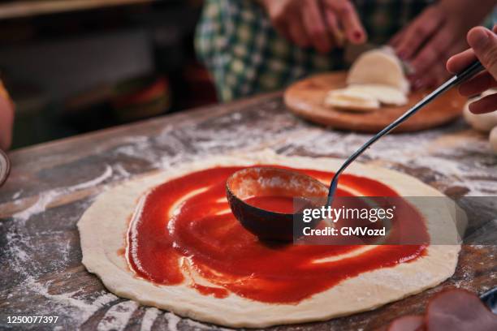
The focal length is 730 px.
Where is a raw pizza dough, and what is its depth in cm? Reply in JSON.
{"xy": [250, 311], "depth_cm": 58.2}
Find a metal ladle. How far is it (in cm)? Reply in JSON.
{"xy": [285, 221], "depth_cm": 63.4}
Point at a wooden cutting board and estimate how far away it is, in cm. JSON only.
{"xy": [369, 121], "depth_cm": 91.7}
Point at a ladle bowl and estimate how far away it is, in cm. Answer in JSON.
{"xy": [273, 188], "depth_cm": 71.4}
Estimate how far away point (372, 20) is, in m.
1.104
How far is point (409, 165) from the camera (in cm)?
82.7
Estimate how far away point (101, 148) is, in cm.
89.9
